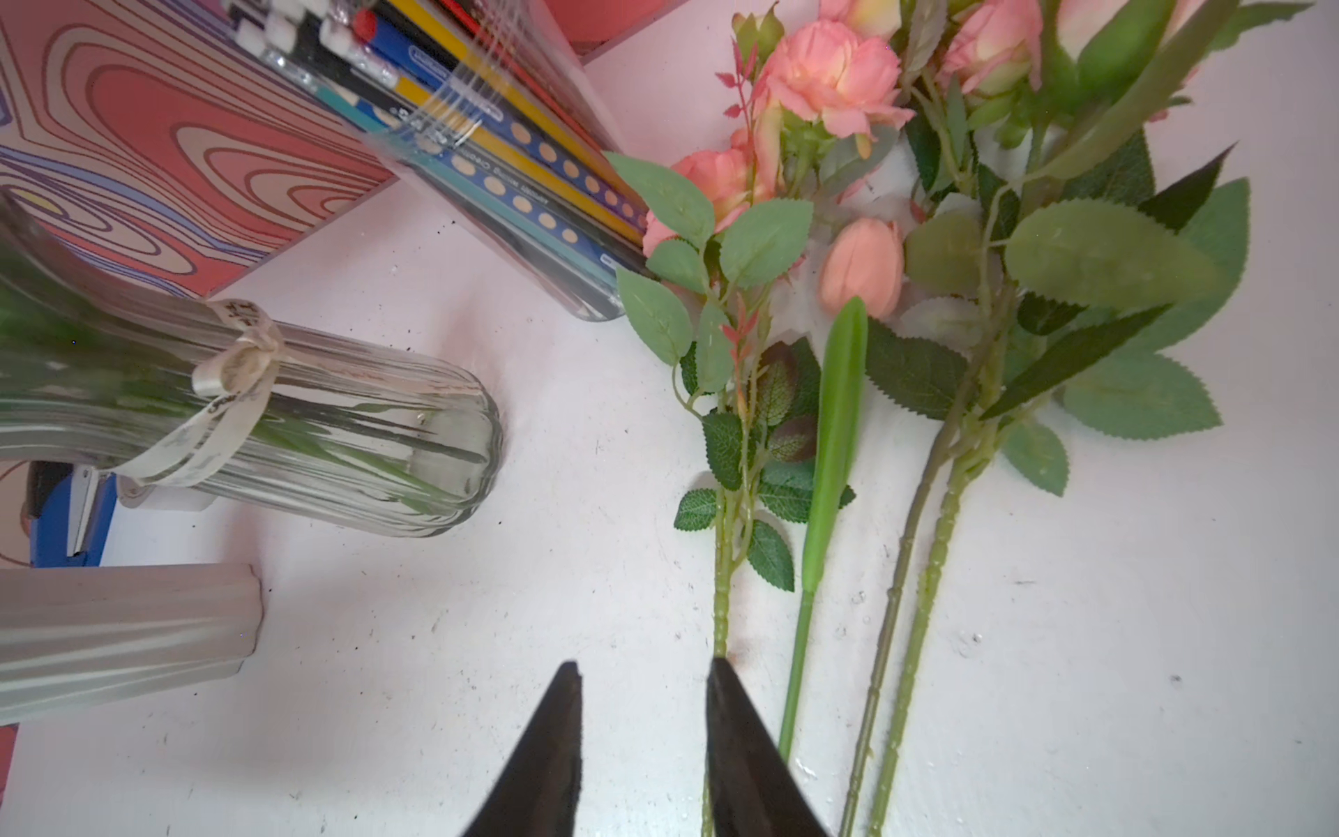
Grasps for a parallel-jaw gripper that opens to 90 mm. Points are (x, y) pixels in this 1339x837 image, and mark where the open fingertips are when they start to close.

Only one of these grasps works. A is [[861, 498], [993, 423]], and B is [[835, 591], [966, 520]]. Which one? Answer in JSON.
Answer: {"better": "B", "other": "misses"}

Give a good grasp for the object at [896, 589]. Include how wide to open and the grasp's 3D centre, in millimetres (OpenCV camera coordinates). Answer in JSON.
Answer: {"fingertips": [[861, 573], [935, 595]], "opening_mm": 27, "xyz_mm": [102, 63, 190]}

